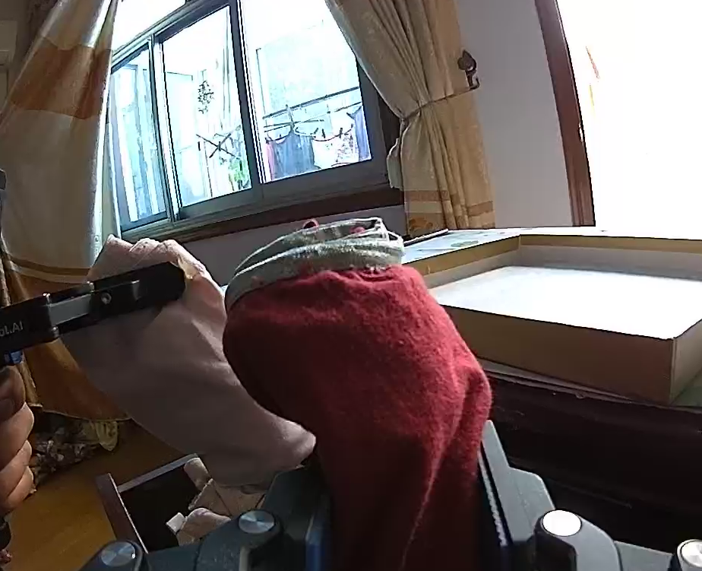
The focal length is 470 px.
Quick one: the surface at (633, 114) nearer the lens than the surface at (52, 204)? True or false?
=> false
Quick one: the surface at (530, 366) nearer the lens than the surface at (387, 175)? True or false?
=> true
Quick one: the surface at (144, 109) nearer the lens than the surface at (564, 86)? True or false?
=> false
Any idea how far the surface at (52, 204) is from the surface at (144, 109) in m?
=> 0.66
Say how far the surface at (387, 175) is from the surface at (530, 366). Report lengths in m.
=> 1.32
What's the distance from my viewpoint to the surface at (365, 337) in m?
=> 0.09
